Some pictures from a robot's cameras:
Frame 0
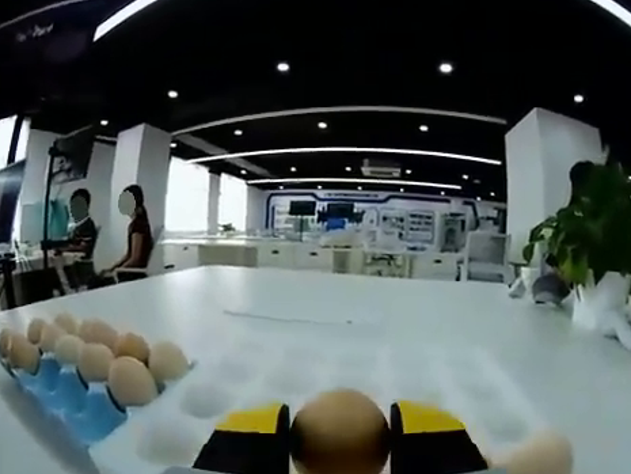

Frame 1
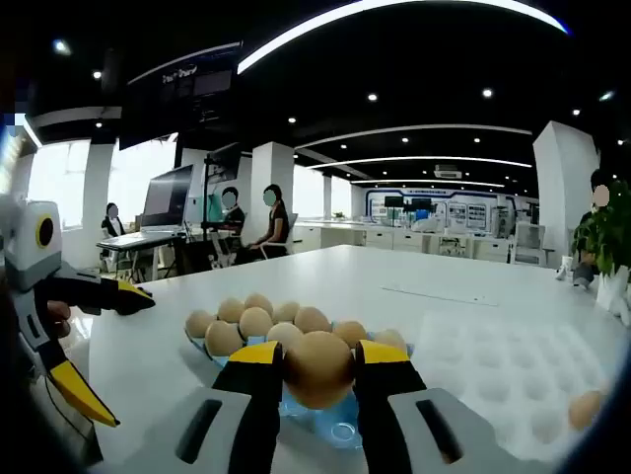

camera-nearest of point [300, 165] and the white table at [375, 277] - The white table at [375, 277]
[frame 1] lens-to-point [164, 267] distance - 2916 mm
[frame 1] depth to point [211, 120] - 580 mm
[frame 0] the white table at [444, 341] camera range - 394 mm
